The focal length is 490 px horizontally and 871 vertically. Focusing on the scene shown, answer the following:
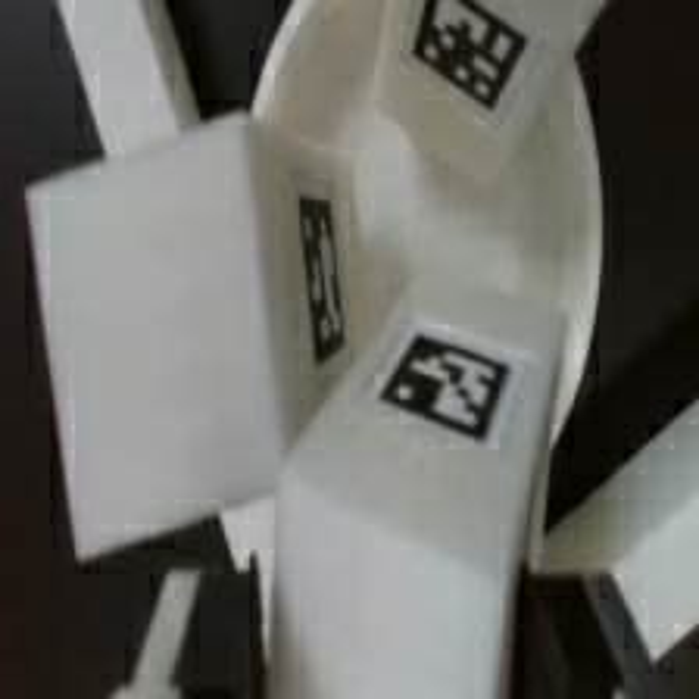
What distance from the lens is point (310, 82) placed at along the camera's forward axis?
0.16 metres

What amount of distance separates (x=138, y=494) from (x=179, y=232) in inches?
1.01

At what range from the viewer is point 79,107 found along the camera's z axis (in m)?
0.17

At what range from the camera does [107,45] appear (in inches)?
5.30

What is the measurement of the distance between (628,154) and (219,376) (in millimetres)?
145

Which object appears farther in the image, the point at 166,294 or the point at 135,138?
the point at 135,138

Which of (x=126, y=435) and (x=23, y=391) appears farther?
(x=23, y=391)

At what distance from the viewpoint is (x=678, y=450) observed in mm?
157

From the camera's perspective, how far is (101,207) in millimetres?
80

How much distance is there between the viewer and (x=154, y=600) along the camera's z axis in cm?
17.4

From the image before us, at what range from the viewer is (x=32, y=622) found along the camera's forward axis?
0.17 meters

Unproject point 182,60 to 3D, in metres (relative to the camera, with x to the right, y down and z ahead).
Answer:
(-0.056, -0.052, 0.161)

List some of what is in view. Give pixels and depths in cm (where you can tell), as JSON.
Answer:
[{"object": "free leg", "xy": [182, 347], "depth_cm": 8.1}, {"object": "held leg", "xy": [438, 407]}]

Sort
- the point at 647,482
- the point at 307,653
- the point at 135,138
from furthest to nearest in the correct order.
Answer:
the point at 647,482 > the point at 135,138 > the point at 307,653

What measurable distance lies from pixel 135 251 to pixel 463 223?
0.358 ft

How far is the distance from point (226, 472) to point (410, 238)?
95mm

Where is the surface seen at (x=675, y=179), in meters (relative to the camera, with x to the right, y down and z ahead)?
(0.107, -0.031, 0.164)

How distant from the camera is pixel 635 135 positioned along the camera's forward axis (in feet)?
0.54
